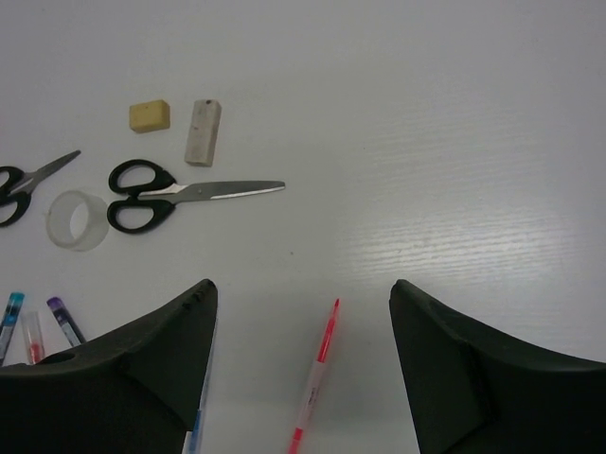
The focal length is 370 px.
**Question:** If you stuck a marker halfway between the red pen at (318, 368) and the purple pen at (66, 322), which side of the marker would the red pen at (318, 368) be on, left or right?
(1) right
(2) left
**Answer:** 1

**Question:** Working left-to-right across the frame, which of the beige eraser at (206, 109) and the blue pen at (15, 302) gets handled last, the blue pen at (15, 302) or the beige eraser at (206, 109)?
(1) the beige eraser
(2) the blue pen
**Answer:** 1

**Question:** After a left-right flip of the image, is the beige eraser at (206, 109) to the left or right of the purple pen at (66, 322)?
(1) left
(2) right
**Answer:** 1

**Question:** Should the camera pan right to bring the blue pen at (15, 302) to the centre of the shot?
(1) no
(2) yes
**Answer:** 1

